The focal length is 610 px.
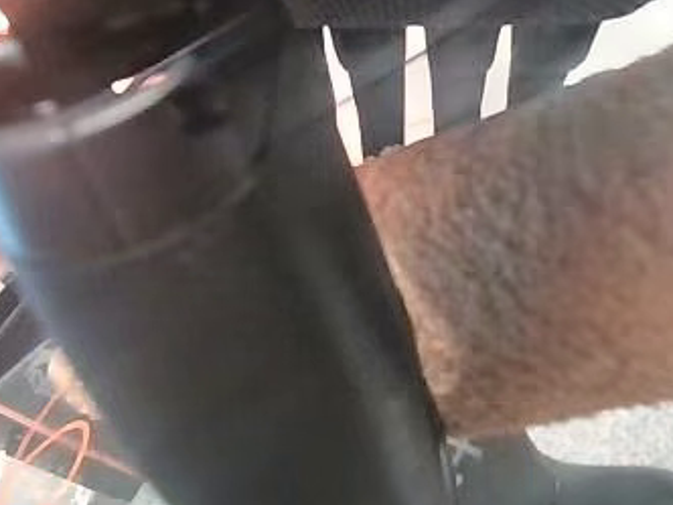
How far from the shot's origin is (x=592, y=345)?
88mm

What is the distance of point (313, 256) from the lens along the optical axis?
2.57 inches

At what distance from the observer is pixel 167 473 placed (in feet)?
0.250

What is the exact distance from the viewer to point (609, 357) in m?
0.087

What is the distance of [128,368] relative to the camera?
0.066m

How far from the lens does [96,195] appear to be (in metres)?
0.056

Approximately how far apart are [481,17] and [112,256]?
0.044m

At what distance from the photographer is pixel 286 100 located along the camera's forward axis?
0.058 m

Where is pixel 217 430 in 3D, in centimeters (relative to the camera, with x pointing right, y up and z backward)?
(-1.3, -2.0, -7.3)

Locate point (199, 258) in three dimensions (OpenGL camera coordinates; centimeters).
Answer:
(-1.3, 0.0, -6.0)

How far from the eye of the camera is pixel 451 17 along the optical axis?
0.063 metres

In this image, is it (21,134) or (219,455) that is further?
(219,455)

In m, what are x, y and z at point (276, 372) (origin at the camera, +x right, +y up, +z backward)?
(-0.006, -0.013, -0.070)

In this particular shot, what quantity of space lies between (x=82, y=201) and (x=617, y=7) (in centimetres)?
5.6

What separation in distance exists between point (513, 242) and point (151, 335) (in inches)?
2.18

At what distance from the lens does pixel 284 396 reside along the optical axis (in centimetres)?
7.2

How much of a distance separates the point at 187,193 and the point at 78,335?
0.063ft

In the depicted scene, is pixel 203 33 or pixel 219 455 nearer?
pixel 203 33
